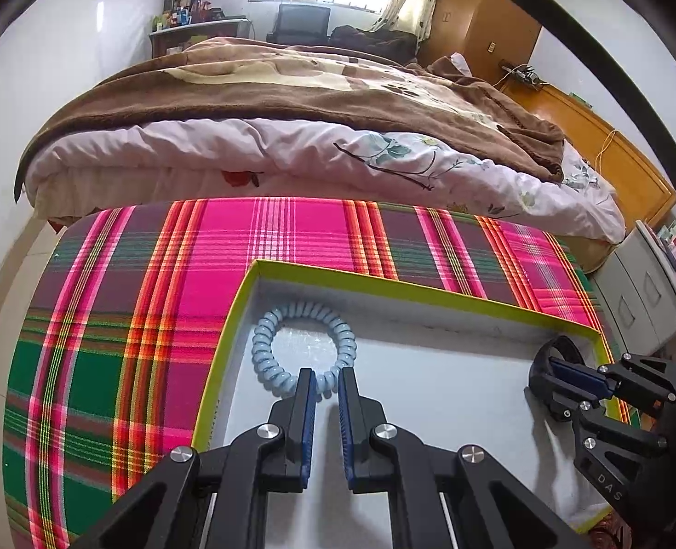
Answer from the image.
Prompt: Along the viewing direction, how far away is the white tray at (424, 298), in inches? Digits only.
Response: 6.0

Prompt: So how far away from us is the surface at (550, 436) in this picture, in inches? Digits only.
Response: 5.2

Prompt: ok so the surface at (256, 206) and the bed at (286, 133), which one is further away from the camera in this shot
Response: bed at (286, 133)

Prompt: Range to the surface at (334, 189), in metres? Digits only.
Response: 0.474

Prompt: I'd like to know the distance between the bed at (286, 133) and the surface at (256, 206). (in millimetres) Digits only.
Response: 280

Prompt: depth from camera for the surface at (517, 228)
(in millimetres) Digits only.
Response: 283

